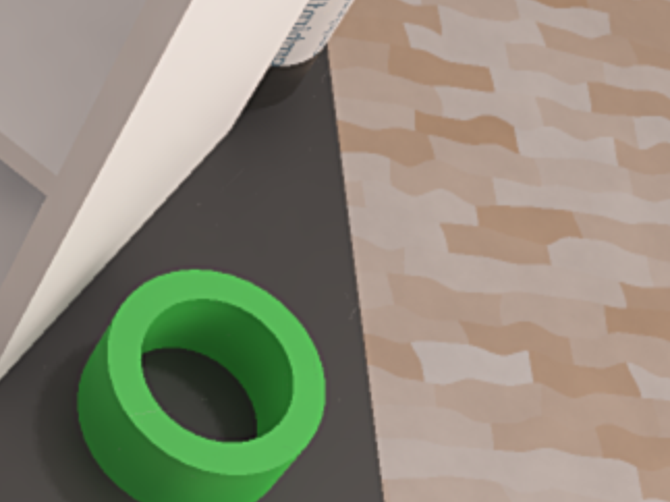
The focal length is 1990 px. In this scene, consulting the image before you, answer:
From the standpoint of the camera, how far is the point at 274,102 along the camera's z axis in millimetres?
1087

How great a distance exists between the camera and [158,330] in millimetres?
955

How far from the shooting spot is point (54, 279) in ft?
2.82

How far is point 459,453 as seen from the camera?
71.92 inches

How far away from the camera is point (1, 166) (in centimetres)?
97.7

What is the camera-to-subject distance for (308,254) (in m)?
1.04

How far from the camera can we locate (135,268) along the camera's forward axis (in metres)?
0.99

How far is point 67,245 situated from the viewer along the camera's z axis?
32.46 inches
